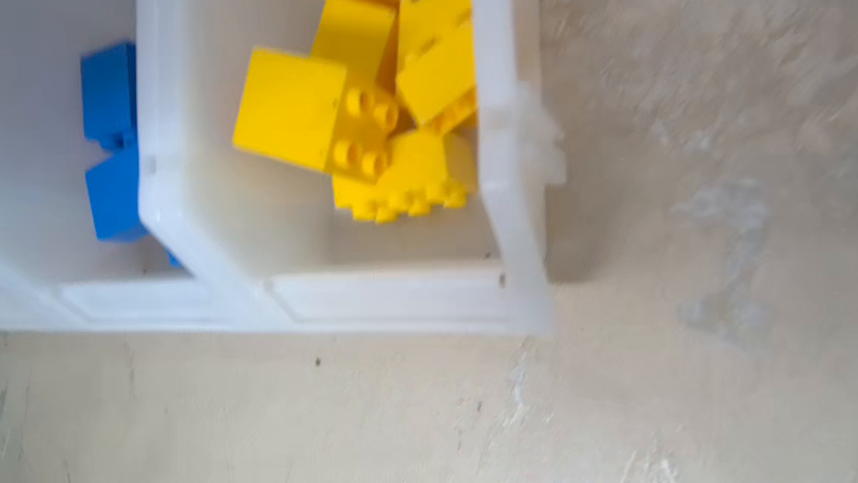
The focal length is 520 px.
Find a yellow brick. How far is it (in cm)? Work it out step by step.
Location: (319, 119)
Edges: (242, 98), (391, 131)
Size in the image = sqrt((391 - 242)^2 + (131 - 98)^2) = 153 px
Physical size: about 5.0 cm
Depth = focal length * physical size / size in the image = 520 * 5.0 / 153 = 17.0 cm
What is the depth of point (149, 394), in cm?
27.9
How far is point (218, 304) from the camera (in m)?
0.202
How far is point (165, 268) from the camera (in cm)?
27.1
